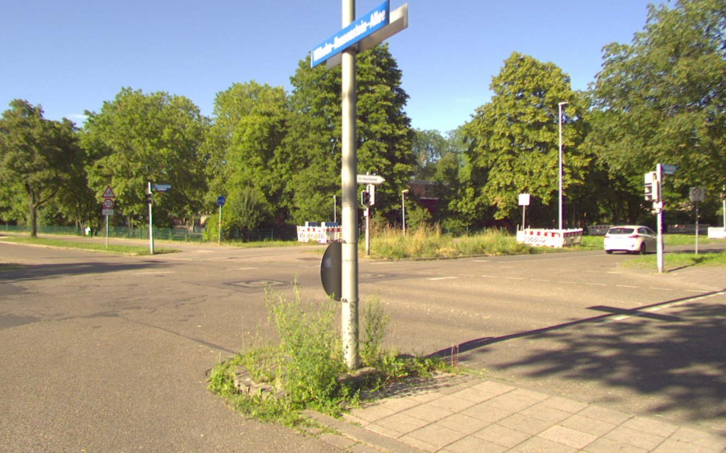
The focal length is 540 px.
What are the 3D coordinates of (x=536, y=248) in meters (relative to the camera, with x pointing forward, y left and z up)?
(33.32, -10.33, -1.30)

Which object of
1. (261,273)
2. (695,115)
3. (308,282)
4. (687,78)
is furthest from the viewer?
(695,115)

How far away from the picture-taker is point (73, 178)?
43.0 meters

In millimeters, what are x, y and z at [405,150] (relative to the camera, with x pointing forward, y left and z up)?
(45864, -3543, 6253)

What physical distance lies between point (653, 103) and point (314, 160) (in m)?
31.7

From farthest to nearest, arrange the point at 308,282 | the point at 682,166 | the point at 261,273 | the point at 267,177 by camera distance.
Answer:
the point at 267,177
the point at 682,166
the point at 261,273
the point at 308,282

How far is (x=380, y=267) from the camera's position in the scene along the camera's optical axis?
2193 cm

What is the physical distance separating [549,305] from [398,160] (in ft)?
114

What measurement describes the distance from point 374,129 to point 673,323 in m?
36.7

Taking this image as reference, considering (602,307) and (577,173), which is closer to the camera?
(602,307)

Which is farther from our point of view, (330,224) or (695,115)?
(330,224)

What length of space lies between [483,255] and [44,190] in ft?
112

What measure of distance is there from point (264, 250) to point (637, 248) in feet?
63.9

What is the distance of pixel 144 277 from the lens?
50.3ft

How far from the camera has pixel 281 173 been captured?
47.3 m

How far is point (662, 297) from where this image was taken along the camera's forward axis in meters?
12.0

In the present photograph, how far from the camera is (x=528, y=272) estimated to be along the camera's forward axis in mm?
19417

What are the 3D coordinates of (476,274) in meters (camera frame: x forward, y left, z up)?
(18.02, -3.68, -1.52)

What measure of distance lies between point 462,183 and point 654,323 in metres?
41.5

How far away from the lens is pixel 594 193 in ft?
184

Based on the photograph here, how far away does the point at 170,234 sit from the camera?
36684 millimetres

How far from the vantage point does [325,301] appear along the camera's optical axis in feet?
34.1
